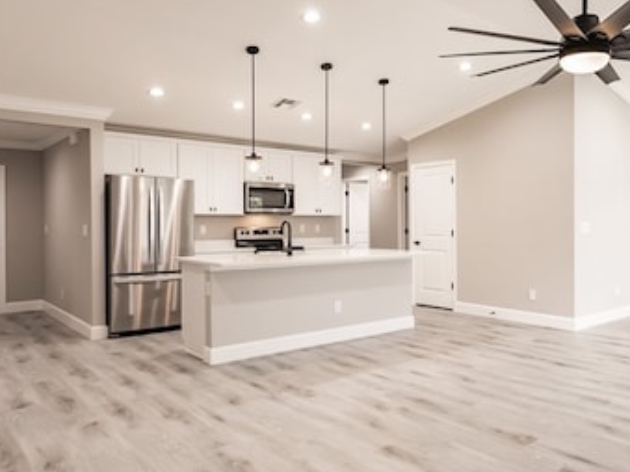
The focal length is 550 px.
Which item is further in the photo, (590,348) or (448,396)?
(590,348)

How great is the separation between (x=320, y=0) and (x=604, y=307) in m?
4.89

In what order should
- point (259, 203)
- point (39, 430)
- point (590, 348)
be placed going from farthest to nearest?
point (259, 203), point (590, 348), point (39, 430)

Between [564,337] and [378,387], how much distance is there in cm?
263

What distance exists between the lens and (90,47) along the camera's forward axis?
16.7ft

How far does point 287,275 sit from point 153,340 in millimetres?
1827

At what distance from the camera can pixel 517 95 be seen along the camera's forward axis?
256 inches

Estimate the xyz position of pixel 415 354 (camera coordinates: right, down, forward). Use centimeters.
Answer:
(99, 115, 521)

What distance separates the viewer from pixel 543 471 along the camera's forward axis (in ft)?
8.76

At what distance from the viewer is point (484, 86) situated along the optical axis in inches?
254

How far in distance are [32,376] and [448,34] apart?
475 cm

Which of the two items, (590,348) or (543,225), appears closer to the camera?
(590,348)

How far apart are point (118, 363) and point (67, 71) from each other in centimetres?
275

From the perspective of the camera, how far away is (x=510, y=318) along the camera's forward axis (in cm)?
663

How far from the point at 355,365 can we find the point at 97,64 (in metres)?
3.64

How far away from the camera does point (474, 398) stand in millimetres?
3847

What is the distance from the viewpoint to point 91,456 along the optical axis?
3.26 m

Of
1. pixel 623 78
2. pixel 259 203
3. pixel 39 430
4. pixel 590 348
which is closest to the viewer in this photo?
pixel 39 430

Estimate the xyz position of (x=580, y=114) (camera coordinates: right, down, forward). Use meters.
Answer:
(3.06, -1.40, 5.88)

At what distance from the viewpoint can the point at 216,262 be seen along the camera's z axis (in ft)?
16.5

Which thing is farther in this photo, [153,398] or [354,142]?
[354,142]

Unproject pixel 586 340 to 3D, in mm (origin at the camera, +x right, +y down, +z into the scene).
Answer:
(2885, 1121, 5424)

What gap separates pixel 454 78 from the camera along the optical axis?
6.13m
